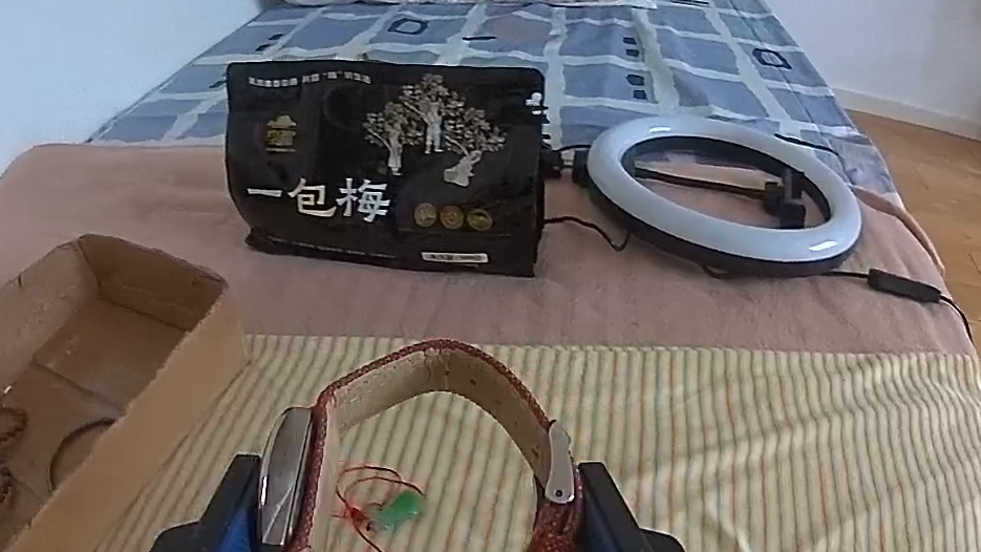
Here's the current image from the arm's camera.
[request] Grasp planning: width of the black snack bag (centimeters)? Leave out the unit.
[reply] 14.8
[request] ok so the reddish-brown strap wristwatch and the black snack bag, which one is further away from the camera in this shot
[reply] black snack bag
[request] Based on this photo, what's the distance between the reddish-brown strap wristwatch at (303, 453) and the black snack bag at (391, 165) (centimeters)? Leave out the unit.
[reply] 35.5
